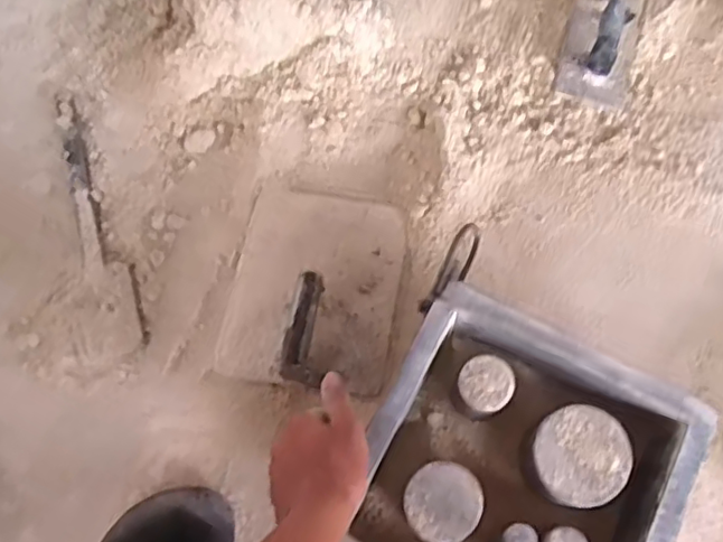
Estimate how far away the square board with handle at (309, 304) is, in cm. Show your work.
Endpoints: (315, 192), (280, 383)
Physical size ≈ 19.2 cm
Size in the image = √((315 - 280)² + (383 - 192)²) = 194 px
Focal length ≈ 680 px
Depth = focal length · physical size / size in the image = 680 · 19.2 / 194 = 67.3 cm
